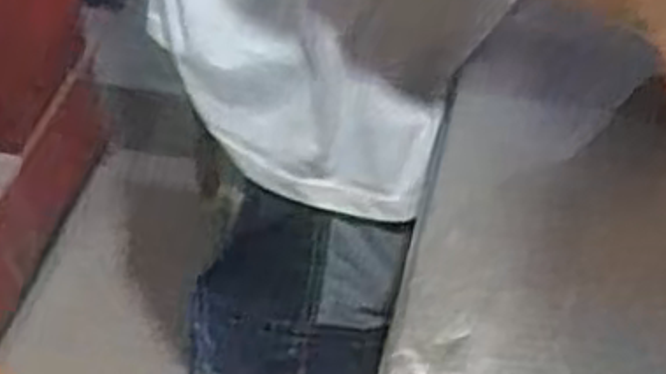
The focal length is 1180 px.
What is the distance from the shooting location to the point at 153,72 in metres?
1.949

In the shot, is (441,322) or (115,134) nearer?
(441,322)

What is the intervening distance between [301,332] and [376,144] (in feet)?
0.587

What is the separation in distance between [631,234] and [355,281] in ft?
0.816

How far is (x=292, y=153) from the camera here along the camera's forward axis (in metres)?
0.801

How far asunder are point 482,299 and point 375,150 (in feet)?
0.632

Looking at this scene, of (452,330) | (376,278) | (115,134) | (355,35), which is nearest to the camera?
(452,330)

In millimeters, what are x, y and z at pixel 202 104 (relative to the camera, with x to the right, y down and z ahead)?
(-89, -56, 818)

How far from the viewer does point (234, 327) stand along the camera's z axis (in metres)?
0.907

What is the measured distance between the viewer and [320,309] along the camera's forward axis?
865 mm

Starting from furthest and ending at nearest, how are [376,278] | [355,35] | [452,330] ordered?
[376,278] → [355,35] → [452,330]

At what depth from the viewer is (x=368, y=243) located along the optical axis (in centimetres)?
83.1

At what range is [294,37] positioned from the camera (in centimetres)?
75.6

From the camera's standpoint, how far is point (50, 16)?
1.679m

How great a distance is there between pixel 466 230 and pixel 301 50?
0.177 metres

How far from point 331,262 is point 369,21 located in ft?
0.700

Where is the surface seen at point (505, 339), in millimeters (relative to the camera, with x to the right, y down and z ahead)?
(86, 77, 588)

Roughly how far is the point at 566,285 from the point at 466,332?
6.5cm

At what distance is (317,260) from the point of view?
85.1cm

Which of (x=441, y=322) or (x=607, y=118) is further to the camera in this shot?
(x=607, y=118)

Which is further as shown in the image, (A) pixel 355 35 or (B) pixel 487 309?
(A) pixel 355 35

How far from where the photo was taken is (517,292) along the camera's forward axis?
61.4 centimetres

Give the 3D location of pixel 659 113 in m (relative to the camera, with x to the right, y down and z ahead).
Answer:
(0.203, -0.046, 0.727)
